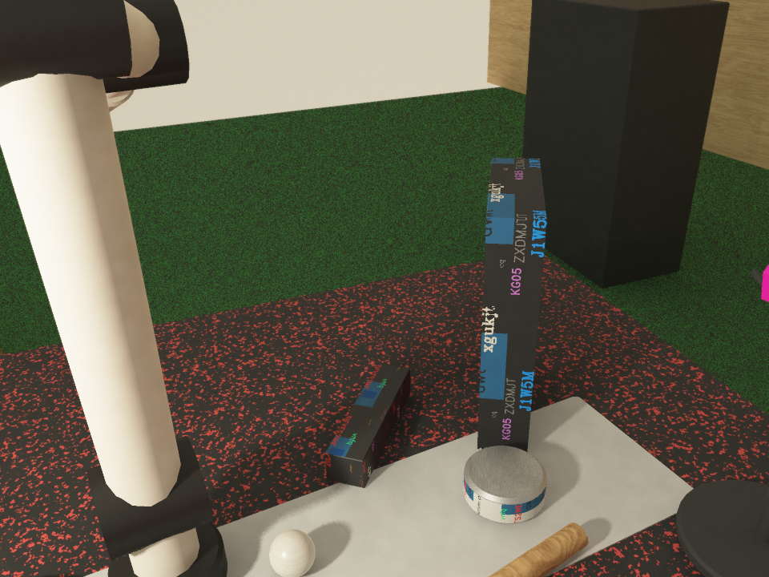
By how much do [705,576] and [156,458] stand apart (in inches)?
19.56

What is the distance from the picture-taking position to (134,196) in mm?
3396

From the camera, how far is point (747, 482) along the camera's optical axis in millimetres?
703

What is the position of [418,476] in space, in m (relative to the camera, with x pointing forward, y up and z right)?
(0.747, -0.208, 0.038)

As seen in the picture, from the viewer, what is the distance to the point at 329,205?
3.193 meters

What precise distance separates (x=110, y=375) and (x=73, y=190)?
14.2 cm

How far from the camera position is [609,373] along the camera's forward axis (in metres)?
0.907

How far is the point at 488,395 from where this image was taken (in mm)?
745

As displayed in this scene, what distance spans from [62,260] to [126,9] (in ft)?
0.630

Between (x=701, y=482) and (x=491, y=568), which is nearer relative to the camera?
(x=491, y=568)

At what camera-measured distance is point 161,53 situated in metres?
0.600

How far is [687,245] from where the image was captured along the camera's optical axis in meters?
2.666

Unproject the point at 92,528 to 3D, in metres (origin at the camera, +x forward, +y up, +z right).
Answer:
(0.699, -0.248, -0.302)

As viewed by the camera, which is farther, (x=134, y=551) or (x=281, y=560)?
(x=281, y=560)

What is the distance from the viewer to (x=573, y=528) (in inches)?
25.33

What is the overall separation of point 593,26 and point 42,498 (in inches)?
80.60

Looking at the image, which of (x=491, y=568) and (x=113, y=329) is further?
(x=491, y=568)
